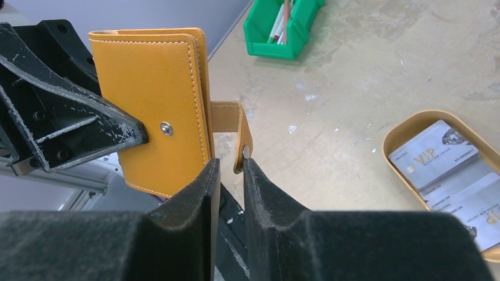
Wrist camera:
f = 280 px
Q: Someone facing the camera is told to glance toward the oval tan tray @ (423, 119). With 12 o'clock straight ahead, should they glance nearer 3 o'clock or 9 o'clock?
(A) 3 o'clock
(B) 9 o'clock
A: B
Q: Tapping the oval tan tray @ (423, 119) on its left edge sends it which way, toward the centre or away from the centre of the image?
(A) away from the centre
(B) toward the centre
A: A
